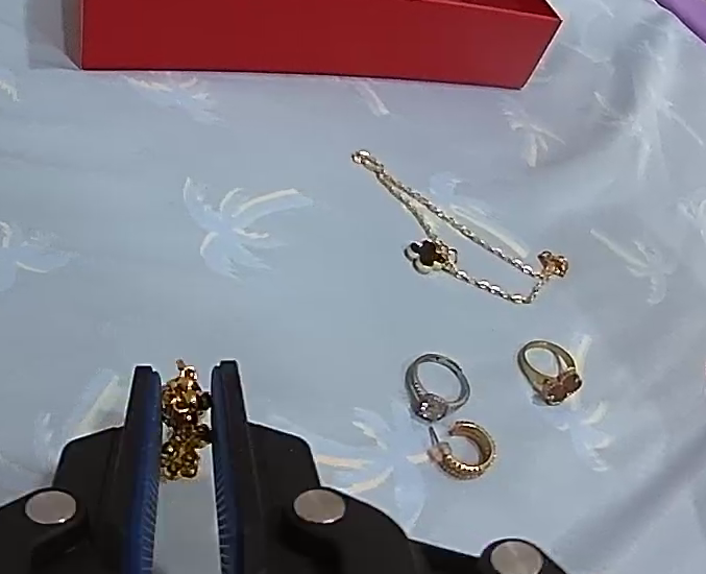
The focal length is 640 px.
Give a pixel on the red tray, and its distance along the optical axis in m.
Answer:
(310, 41), 0.268 m

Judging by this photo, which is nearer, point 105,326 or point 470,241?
point 105,326

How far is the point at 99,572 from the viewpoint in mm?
65

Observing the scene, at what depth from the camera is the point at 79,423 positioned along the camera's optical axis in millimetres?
147

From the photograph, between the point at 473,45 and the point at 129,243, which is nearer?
the point at 129,243

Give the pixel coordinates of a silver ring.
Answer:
(435,382)

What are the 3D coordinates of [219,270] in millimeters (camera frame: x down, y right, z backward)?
(-5, -41, -195)

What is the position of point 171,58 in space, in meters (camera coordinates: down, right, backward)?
(-0.097, -0.075, -0.251)

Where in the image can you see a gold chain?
(185, 422)

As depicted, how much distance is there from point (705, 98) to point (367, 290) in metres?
0.422

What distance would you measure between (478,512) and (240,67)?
20.5cm

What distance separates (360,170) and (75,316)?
0.420 feet

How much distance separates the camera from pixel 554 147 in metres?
0.316

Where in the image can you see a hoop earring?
(466, 450)

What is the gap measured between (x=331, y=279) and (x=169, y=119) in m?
0.093

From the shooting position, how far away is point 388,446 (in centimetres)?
17.5

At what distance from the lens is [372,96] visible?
29.1 centimetres

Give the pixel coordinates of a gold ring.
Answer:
(550, 372)

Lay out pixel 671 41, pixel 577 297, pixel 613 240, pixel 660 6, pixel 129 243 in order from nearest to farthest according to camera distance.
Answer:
pixel 129 243, pixel 577 297, pixel 613 240, pixel 671 41, pixel 660 6

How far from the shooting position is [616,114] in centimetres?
36.4

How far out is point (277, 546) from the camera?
75 mm

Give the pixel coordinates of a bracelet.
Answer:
(461,236)

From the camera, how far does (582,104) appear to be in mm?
362
